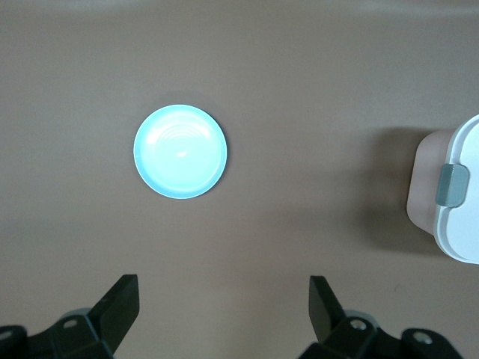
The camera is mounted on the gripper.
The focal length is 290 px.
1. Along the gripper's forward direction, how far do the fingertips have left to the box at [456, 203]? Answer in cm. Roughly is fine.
27cm more.
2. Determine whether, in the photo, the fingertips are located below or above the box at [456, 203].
In the photo, the fingertips are below the box at [456, 203].
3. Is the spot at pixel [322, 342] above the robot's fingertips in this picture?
No.
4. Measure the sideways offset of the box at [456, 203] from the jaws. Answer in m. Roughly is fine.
Close to 0.34m to the right.
